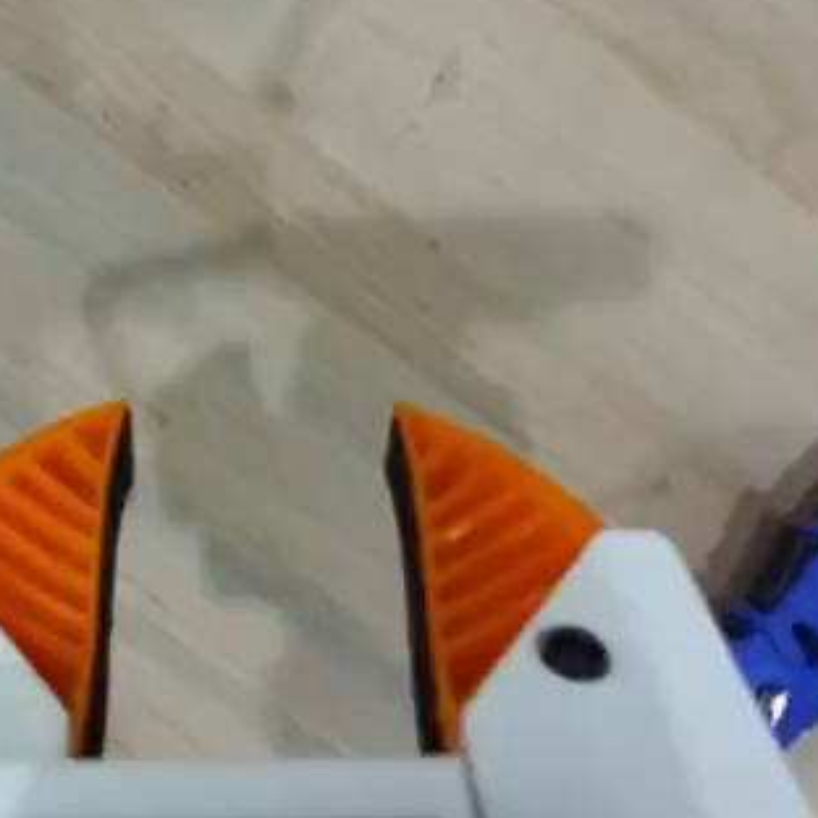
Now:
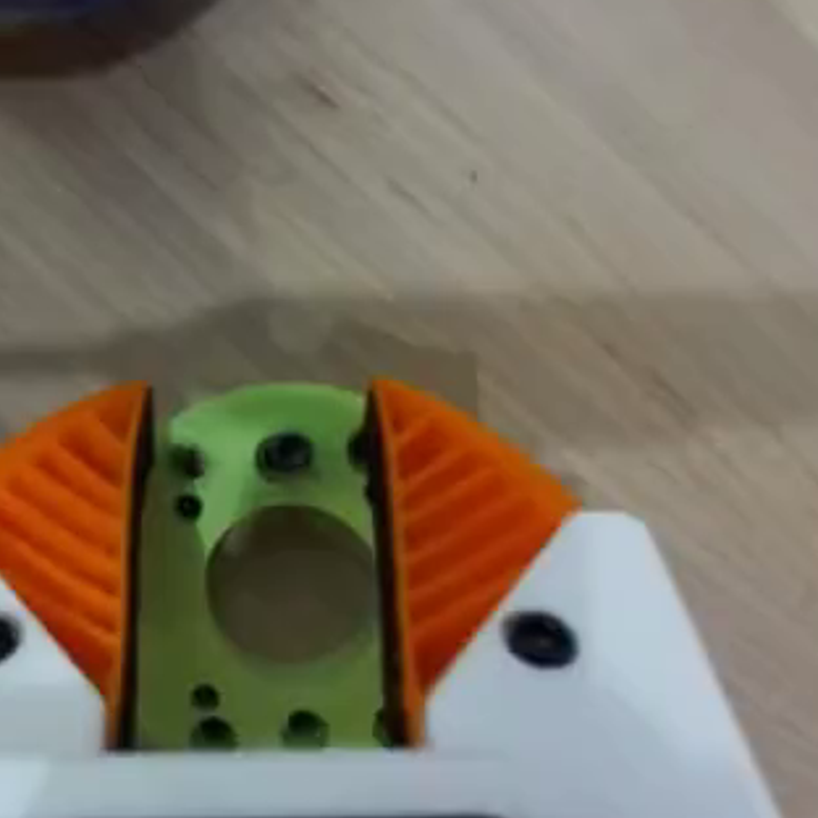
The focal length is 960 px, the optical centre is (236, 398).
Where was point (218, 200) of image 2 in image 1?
out of view
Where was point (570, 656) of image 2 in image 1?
on the gripper
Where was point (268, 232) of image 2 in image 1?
out of view
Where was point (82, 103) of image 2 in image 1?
out of view
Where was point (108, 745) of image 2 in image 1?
on the gripper
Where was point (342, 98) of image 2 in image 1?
out of view
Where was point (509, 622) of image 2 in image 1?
on the gripper
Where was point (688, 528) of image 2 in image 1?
out of view
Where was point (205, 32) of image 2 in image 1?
out of view
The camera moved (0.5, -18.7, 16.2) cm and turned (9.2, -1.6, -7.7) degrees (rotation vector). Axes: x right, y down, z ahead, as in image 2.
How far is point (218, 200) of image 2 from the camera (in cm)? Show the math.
In image 1: out of view, so can't triangulate
Estimated depth ≈ 21.9 cm
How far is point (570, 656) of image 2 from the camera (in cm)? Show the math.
In image 1: it moves with the camera, so can't triangulate
Estimated depth ≈ 12.9 cm
